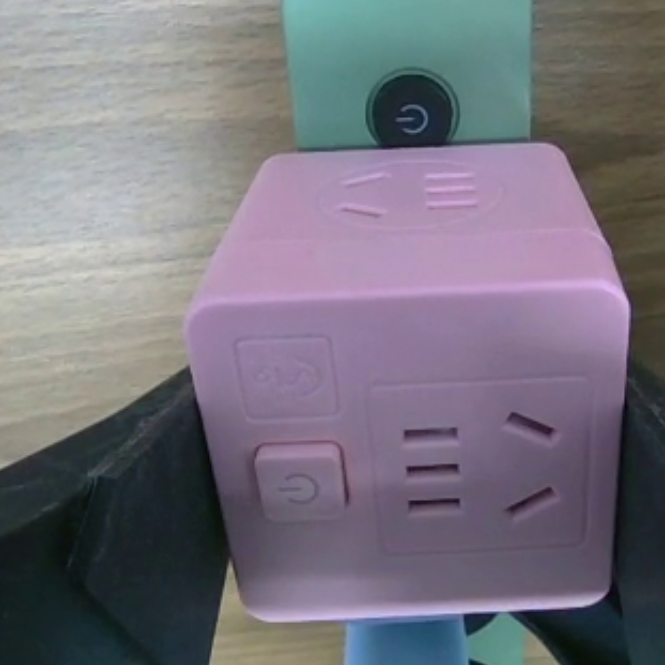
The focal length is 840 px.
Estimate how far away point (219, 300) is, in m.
0.110
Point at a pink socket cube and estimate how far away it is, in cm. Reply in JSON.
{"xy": [405, 326], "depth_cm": 11.1}
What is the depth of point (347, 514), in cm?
12.4
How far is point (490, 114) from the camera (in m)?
0.169
